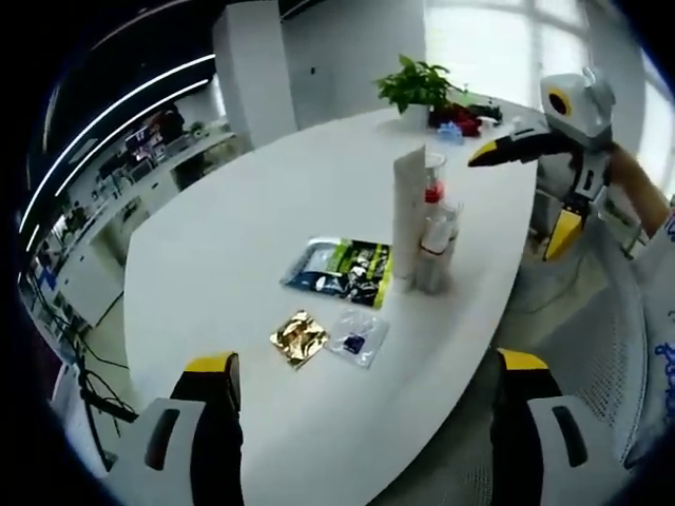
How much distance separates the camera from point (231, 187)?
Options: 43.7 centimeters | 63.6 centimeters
63.6 centimeters
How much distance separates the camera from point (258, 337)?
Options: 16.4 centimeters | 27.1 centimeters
27.1 centimeters
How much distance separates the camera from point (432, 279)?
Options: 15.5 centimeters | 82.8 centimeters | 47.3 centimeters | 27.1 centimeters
27.1 centimeters
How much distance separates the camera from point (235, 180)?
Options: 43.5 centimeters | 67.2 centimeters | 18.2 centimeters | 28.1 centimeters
67.2 centimeters
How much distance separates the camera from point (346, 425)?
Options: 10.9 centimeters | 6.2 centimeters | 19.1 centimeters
19.1 centimeters
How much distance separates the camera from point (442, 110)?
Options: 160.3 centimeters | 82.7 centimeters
82.7 centimeters
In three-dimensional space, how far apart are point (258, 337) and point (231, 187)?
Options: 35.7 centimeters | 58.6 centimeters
58.6 centimeters
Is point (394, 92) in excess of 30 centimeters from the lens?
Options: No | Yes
Yes
